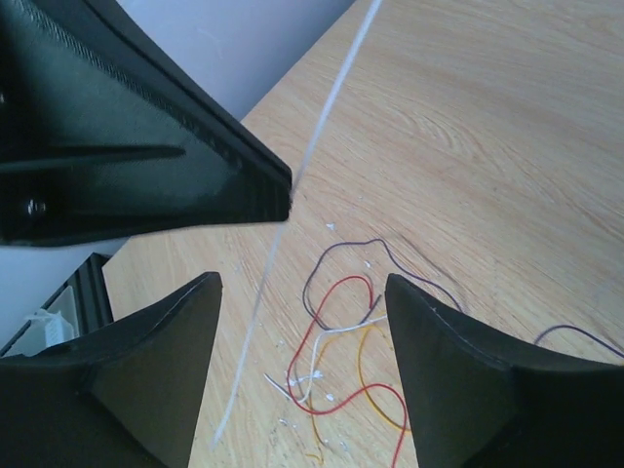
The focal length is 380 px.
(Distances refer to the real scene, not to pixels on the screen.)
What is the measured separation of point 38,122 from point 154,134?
28 mm

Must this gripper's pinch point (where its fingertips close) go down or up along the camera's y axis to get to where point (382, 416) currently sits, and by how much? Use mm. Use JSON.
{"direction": "down", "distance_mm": 125}

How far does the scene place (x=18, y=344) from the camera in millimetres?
644

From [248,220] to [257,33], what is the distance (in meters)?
0.579

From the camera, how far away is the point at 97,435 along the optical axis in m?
0.063

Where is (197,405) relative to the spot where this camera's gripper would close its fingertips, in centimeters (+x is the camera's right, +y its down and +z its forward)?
(-3.1, 3.4, -3.3)

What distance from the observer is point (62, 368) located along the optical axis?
0.053 meters

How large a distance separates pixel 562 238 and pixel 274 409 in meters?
0.284

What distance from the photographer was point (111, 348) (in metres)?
0.072

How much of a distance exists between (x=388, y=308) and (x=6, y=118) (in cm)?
13.0

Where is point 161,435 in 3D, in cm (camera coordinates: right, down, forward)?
(-3.7, 4.7, 8.8)

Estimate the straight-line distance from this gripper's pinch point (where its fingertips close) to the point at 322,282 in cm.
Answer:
23.9

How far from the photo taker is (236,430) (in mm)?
361

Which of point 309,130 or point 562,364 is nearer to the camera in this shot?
point 562,364

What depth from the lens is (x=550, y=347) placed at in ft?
0.868

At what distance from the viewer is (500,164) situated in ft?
1.132

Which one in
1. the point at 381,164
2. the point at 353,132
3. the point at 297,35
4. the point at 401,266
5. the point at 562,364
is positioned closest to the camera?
the point at 562,364

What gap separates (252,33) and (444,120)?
36.1 centimetres

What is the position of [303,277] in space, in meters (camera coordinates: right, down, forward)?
(-0.015, 0.044, 0.402)

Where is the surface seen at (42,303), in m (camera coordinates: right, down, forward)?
(-0.480, 0.119, 0.655)

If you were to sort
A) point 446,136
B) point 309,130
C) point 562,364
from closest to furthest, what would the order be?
point 562,364 → point 446,136 → point 309,130

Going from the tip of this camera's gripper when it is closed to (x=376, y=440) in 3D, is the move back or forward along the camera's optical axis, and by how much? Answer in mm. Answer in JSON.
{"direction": "forward", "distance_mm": 145}

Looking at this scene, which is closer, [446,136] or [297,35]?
[446,136]

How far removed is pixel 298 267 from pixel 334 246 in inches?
1.82

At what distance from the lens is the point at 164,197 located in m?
0.109

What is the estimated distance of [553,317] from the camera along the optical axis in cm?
27.2
